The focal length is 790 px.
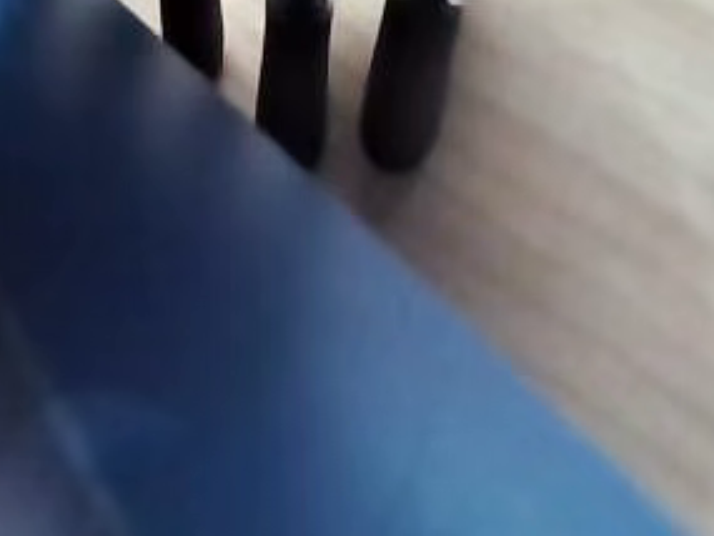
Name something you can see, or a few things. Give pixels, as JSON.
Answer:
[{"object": "blue folder", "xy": [216, 499]}]

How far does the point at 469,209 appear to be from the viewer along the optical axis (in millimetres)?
154

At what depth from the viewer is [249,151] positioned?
0.334 ft

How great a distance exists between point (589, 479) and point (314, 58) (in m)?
0.074

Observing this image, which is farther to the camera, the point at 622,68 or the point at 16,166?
the point at 622,68

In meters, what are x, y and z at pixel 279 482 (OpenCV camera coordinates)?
(-0.007, 0.019, 0.073)

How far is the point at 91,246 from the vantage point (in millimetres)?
86

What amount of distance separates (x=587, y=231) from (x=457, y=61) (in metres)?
0.041

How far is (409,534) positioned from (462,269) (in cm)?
8.2

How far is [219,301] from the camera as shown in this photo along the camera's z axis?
0.085 m

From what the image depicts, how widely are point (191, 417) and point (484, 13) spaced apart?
12.0cm

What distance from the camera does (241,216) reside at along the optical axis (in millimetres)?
93

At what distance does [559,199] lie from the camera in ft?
0.507

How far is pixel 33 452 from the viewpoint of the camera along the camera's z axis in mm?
75

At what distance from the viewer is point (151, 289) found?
8.4cm

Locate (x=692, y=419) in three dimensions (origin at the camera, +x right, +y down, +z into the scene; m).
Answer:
(0.050, 0.023, 0.143)

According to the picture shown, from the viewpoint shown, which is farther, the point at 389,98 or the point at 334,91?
the point at 334,91

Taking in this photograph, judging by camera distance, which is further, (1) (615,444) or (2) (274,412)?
(1) (615,444)
